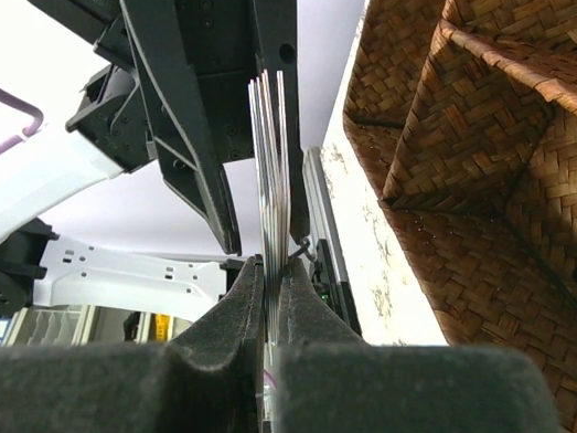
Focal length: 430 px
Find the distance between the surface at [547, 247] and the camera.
216 mm.

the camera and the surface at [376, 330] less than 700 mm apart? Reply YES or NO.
YES.

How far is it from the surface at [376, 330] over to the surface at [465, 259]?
234 mm.

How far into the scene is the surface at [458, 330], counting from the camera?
165 mm.

